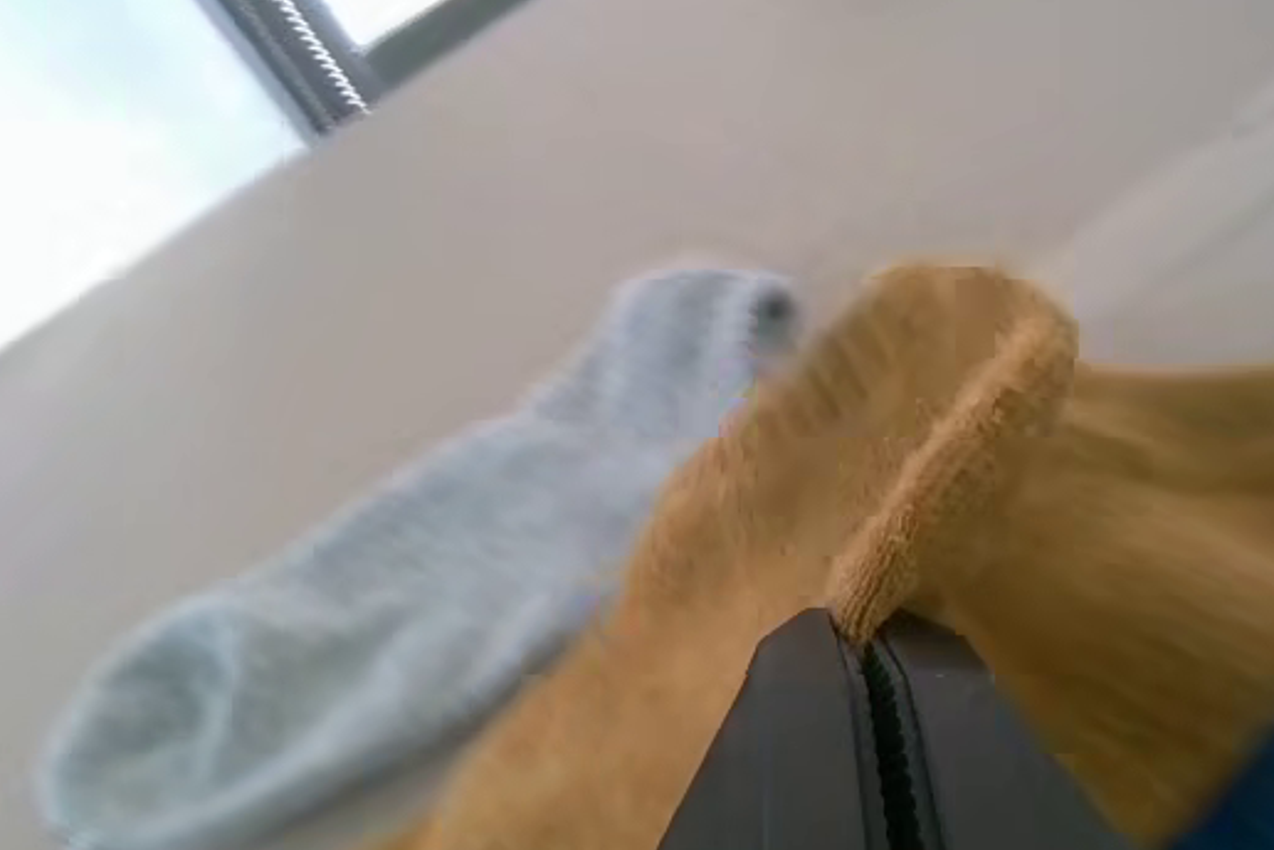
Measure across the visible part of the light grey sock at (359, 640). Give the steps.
True span ≈ 19.5 cm
Opposite edges: (64, 849), (791, 336)
Span in pixels = √((791 - 64)² + (849 - 336)²) = 890 px
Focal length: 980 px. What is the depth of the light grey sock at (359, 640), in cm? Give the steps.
Distance = focal length × true span / span in pixels = 980 × 19.5 / 890 = 21.5 cm
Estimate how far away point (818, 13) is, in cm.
35.3
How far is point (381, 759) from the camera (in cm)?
19.5
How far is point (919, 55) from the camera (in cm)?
30.3
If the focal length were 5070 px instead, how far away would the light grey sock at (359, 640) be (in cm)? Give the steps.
Distance = focal length × true span / span in pixels = 5070 × 19.5 / 890 = 111.1 cm
